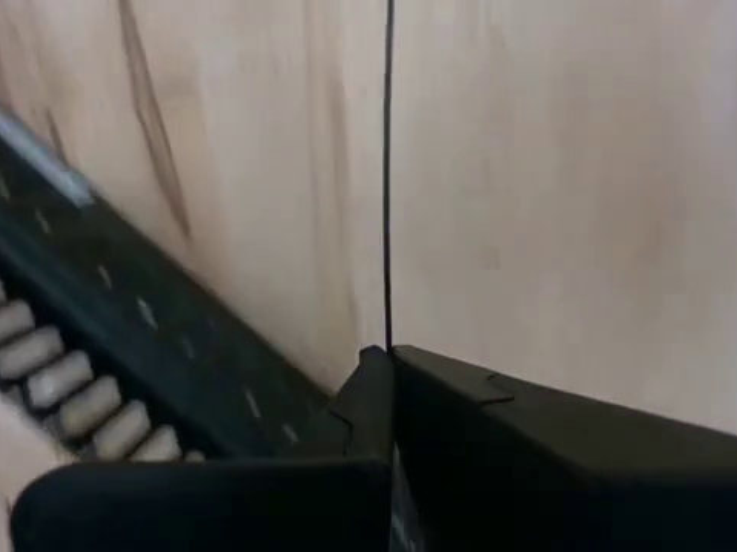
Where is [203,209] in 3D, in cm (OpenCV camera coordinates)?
(-5.3, -2.1, 15.6)

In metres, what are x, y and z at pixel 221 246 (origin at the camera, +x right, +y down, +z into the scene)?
(-0.047, -0.010, 0.158)

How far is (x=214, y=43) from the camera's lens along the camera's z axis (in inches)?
5.57

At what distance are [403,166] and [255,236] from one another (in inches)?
1.99

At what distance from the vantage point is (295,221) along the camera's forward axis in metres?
0.151

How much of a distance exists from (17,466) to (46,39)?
17.3 centimetres

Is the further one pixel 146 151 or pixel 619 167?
pixel 146 151

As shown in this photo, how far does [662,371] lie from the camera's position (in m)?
0.140

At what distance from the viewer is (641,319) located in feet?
0.450

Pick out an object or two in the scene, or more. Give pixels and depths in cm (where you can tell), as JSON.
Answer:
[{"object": "very thin dark ziptie", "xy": [387, 154], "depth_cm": 14.0}, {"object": "slotted bar", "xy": [39, 305]}]

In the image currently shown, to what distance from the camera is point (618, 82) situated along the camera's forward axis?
124mm

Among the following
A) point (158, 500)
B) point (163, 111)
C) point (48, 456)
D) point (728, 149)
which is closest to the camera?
point (158, 500)

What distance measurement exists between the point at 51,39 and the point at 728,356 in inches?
8.59

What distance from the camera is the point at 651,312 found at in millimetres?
136

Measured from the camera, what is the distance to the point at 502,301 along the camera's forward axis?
144mm

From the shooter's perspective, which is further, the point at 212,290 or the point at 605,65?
the point at 212,290

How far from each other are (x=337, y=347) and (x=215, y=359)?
0.123 ft

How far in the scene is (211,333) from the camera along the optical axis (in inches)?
5.95
